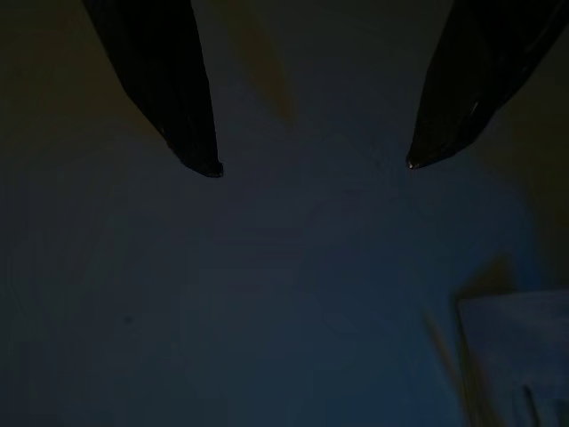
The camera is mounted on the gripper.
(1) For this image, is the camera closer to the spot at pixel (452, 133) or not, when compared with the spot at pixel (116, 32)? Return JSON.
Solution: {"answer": false}
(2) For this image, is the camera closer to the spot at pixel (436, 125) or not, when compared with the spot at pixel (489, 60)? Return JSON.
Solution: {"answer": false}
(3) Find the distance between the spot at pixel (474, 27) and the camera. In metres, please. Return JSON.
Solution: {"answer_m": 0.075}
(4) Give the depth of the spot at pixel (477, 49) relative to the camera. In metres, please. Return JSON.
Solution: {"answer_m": 0.075}
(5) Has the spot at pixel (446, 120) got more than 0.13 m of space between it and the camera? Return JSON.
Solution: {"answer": false}
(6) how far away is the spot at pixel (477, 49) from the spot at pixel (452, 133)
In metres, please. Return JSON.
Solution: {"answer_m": 0.020}
